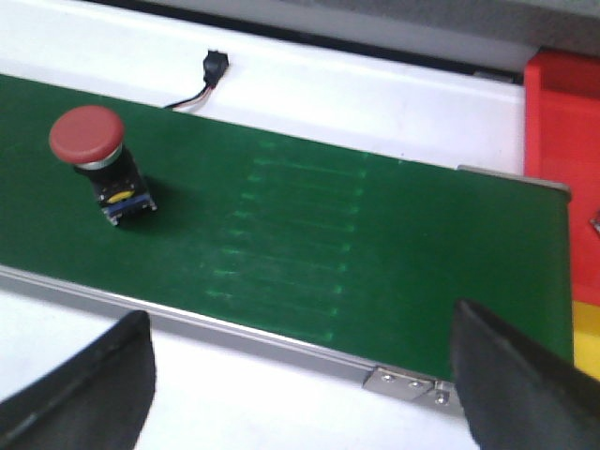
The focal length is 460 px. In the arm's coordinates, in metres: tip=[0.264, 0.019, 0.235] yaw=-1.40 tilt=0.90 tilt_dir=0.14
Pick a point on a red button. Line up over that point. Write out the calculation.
Red button: at (88, 131)
Spot straight below the gripper: (300, 435)
Offset right in the image ≈ -0.112 m
Offset up in the image ≈ 0.134 m
Image right, in the arm's axes = (cos(yaw), sin(yaw)) = (cos(-1.40), sin(-1.40)) = (0.170, -0.985)
Image up, in the arm's axes = (-sin(yaw), cos(yaw)) = (0.985, 0.170)
Move = offset right · image right + offset up · image up = -0.112 · (0.170, -0.985) + 0.134 · (0.985, 0.170) = (0.113, 0.133) m
New position = tip + move = (0.264, 0.019) + (0.113, 0.133) = (0.377, 0.152) m
Distance to move = √(0.113² + 0.133²) = 0.175 m
Lined up before moving (within 0.02 m)? 0.175 ≥ 0.02, so no
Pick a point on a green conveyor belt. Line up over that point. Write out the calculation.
Green conveyor belt: at (334, 247)
Spot straight below the gripper: (300, 435)
Offset right in the image ≈ 0.023 m
Offset up in the image ≈ 0.099 m
Image right, in the arm's axes = (cos(yaw), sin(yaw)) = (cos(-1.40), sin(-1.40)) = (0.170, -0.985)
Image up, in the arm's axes = (-sin(yaw), cos(yaw)) = (0.985, 0.170)
Move = offset right · image right + offset up · image up = 0.023 · (0.170, -0.985) + 0.099 · (0.985, 0.170) = (0.101, -0.006) m
New position = tip + move = (0.264, 0.019) + (0.101, -0.006) = (0.365, 0.013) m
Distance to move = √(0.101² + (-0.006)²) = 0.101 m
Lined up before moving (within 0.02 m)? 0.101 ≥ 0.02, so no
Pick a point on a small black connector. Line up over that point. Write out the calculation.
Small black connector: at (216, 63)
Spot straight below the gripper: (300, 435)
Offset right in the image ≈ -0.077 m
Offset up in the image ≈ 0.331 m
Image right, in the arm's axes = (cos(yaw), sin(yaw)) = (cos(-1.40), sin(-1.40)) = (0.170, -0.985)
Image up, in the arm's axes = (-sin(yaw), cos(yaw)) = (0.985, 0.170)
Move = offset right · image right + offset up · image up = -0.077 · (0.170, -0.985) + 0.331 · (0.985, 0.170) = (0.313, 0.132) m
New position = tip + move = (0.264, 0.019) + (0.313, 0.132) = (0.577, 0.151) m
Distance to move = √(0.313² + 0.132²) = 0.340 m
Lined up before moving (within 0.02 m)? 0.340 ≥ 0.02, so no
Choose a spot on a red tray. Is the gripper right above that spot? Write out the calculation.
Red tray: at (561, 80)
Spot straight below the gripper: (300, 435)
Offset right in the image ≈ 0.254 m
Offset up in the image ≈ 0.300 m
Image right, in the arm's axes = (cos(yaw), sin(yaw)) = (cos(-1.40), sin(-1.40)) = (0.170, -0.985)
Image up, in the arm's axes = (-sin(yaw), cos(yaw)) = (0.985, 0.170)
Move = offset right · image right + offset up · image up = 0.254 · (0.170, -0.985) + 0.300 · (0.985, 0.170) = (0.339, -0.199) m
New position = tip + move = (0.264, 0.019) + (0.339, -0.199) = (0.603, -0.180) m
Distance to move = √(0.339² + (-0.199)²) = 0.393 m
Lined up (within 0.02 m)? 0.393 ≥ 0.02, so no
